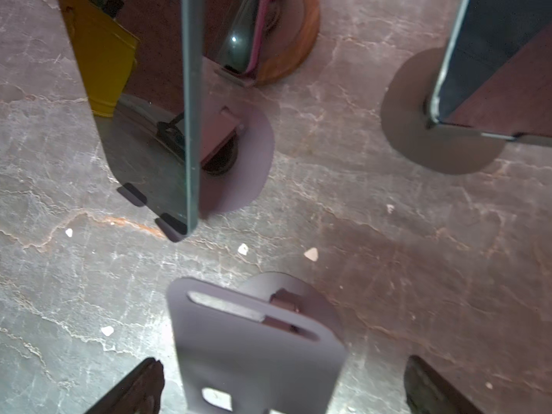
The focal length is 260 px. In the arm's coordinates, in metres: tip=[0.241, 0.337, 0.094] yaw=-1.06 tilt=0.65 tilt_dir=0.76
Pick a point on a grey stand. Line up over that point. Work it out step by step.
Grey stand: pixel (265, 351)
Spot straight below the gripper: (275, 373)
Gap right in the picture ≈ -0.001 m
Gap up in the picture ≈ 0.010 m
Picture right, in the arm's axes = (cos(yaw), sin(yaw)) = (cos(-1.06), sin(-1.06)) = (0.489, -0.872)
Picture up, in the arm's axes = (-sin(yaw), cos(yaw)) = (0.872, 0.489)
Move = gap right × picture right + gap up × picture up = -0.001 × (0.489, -0.872) + 0.010 × (0.872, 0.489) = (0.008, 0.006) m
Target = tip + move = (0.241, 0.337) + (0.008, 0.006) = (0.249, 0.343) m
Distance to move = √(0.008² + 0.006²) = 0.010 m
Lined up before the move (within 0.02 m)? 0.010 < 0.02, so yes
